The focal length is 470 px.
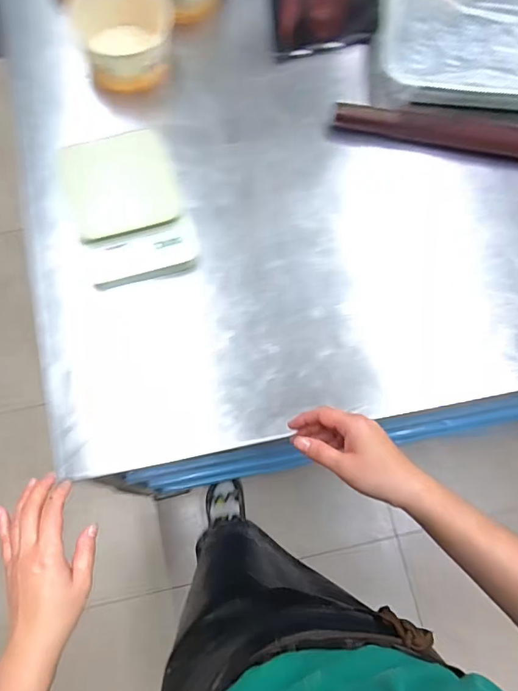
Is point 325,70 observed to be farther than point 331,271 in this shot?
Yes

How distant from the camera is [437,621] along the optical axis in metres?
1.26

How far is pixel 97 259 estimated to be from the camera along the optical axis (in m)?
0.61

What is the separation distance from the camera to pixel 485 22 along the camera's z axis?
86.6 cm

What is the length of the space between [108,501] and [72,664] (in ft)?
1.40

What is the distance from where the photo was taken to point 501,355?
0.66 meters

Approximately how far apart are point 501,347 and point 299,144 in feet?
1.32

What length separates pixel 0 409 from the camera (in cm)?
144.3

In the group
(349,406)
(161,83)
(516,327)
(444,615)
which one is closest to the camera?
(349,406)

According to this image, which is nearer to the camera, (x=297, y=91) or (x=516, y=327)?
(x=516, y=327)

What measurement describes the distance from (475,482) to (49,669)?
1404 mm

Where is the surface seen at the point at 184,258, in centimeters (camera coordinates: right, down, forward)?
(-9.9, -10.9, 62.9)

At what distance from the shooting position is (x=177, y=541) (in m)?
1.29

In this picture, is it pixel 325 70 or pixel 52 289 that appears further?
pixel 325 70

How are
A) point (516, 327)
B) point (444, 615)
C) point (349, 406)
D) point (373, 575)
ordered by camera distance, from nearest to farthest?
point (349, 406) → point (516, 327) → point (444, 615) → point (373, 575)

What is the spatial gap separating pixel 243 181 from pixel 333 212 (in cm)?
13.6

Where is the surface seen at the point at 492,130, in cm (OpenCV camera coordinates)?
(33.1, -29.9, 74.5)

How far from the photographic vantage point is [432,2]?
851 mm

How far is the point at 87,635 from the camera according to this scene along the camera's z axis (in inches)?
45.20

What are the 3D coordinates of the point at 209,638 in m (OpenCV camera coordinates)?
(-0.057, 0.338, 0.500)

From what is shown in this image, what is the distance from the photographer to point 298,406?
586 millimetres

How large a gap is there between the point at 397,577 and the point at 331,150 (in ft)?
3.89

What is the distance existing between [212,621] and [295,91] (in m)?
0.75
